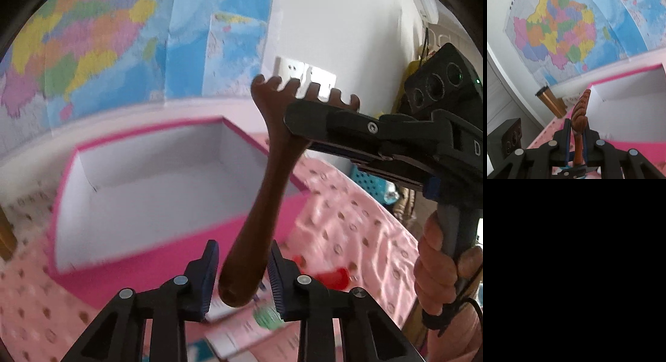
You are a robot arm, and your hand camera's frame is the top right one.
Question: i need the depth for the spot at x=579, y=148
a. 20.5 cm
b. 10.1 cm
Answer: b. 10.1 cm

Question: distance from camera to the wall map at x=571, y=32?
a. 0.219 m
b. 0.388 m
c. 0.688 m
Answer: b. 0.388 m

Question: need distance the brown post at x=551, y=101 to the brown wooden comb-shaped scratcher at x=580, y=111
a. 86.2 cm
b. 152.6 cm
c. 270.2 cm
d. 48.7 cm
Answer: d. 48.7 cm

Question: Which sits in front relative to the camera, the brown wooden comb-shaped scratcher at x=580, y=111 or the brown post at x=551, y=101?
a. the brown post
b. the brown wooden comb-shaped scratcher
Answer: b. the brown wooden comb-shaped scratcher

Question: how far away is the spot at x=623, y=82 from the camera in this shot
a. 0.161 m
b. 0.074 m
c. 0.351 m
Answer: c. 0.351 m

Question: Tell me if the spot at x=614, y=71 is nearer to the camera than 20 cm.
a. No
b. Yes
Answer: a. No

